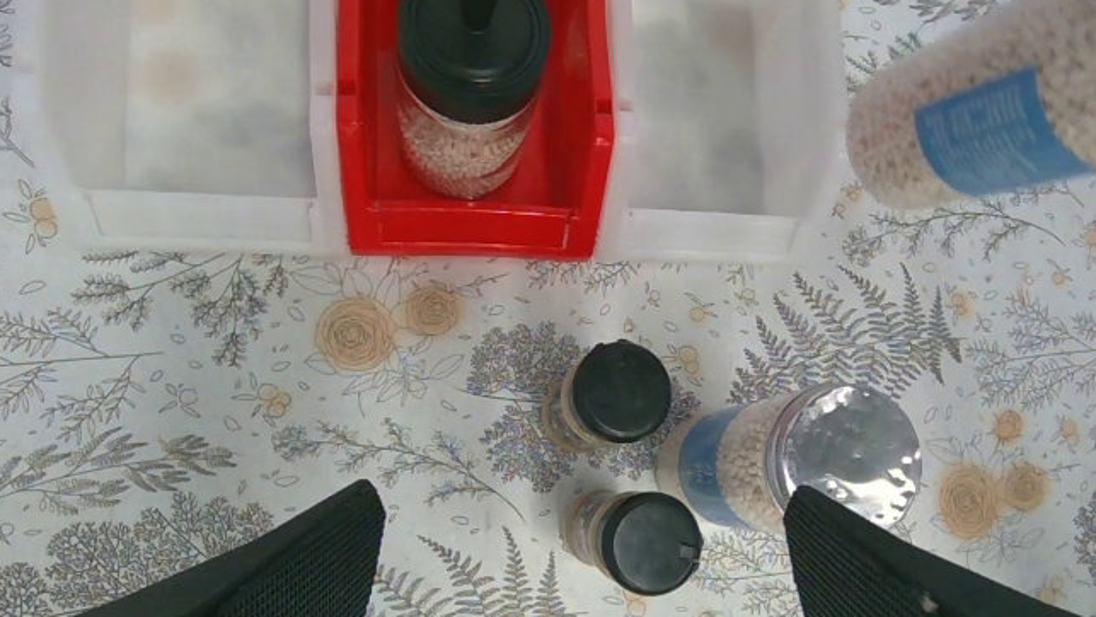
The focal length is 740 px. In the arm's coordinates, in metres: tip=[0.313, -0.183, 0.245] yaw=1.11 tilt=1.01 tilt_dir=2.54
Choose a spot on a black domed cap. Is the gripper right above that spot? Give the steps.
Black domed cap: at (621, 379)
Spot straight below the gripper: (492, 496)
Gap right in the picture ≈ 0.042 m
Gap up in the picture ≈ 0.046 m
Picture right, in the arm's axes = (cos(yaw), sin(yaw)) = (cos(1.11), sin(1.11)) = (0.445, 0.896)
Picture up, in the arm's axes = (-sin(yaw), cos(yaw)) = (-0.896, 0.445)
Move = gap right × picture right + gap up × picture up = 0.042 × (0.445, 0.896) + 0.046 × (-0.896, 0.445) = (-0.023, 0.058) m
New position = tip + move = (0.313, -0.183) + (-0.023, 0.058) = (0.290, -0.125) m
Length of the move = √((-0.023)² + 0.058²) = 0.062 m
Lined up (within 0.02 m)? 0.062 ≥ 0.02, so no
